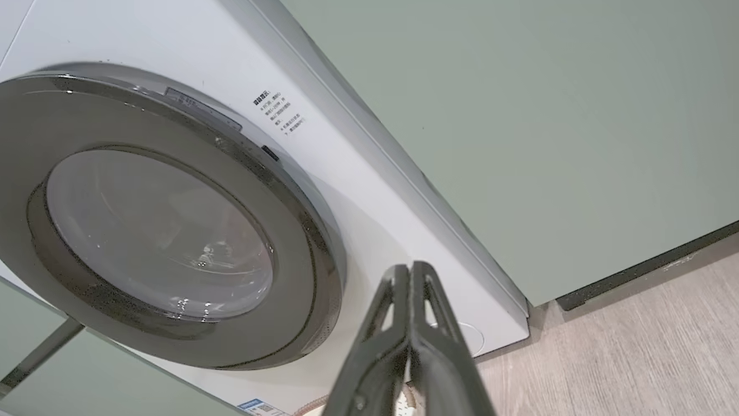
Input: Compute the depth of the point at (427, 2) in camera coordinates. A rough figure will do.
Output: 35 centimeters
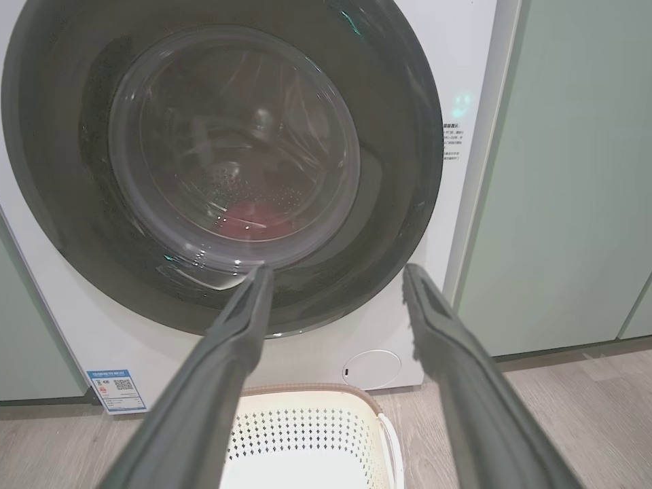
Input: Compute the depth of the point at (477, 271) in camera coordinates. A rough figure will do.
Output: 53 centimeters
